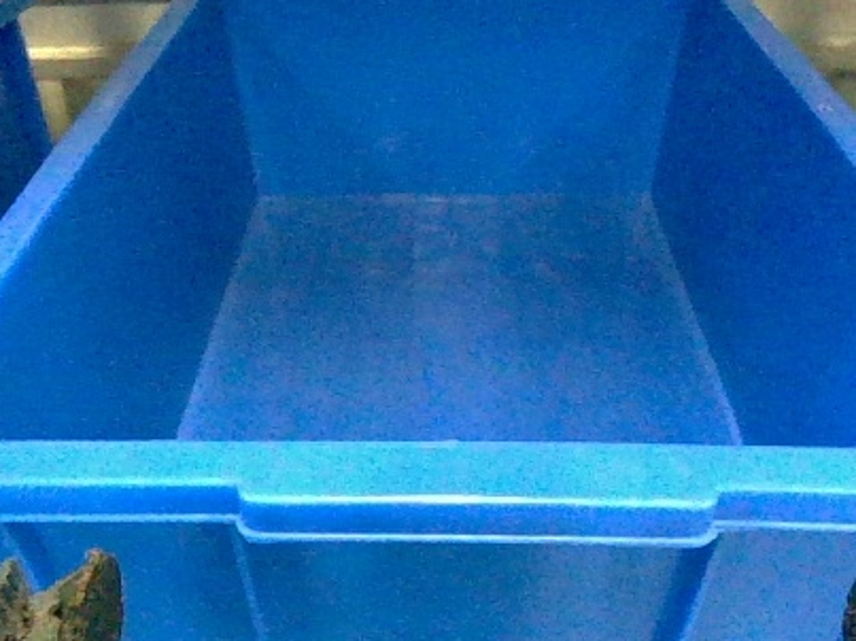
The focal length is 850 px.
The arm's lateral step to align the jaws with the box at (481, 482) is 0.009 meters right.
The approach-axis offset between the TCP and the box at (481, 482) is 0.094 meters.
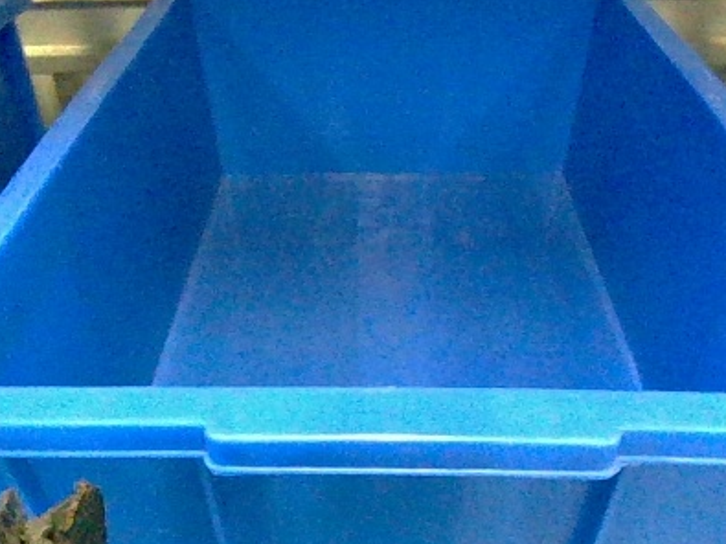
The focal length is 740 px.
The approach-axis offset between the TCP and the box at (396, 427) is 0.089 meters.
